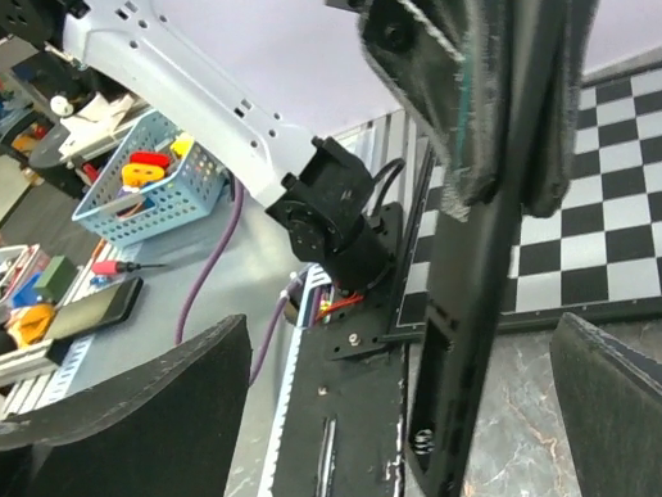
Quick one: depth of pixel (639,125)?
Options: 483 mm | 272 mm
483 mm
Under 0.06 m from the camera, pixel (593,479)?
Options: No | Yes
No
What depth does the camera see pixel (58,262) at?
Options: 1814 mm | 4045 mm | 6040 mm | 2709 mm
2709 mm
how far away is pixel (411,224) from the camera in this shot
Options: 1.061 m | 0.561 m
0.561 m
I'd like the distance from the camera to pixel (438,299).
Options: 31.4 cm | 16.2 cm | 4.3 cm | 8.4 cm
16.2 cm
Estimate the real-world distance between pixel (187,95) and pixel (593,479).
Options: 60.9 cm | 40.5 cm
40.5 cm
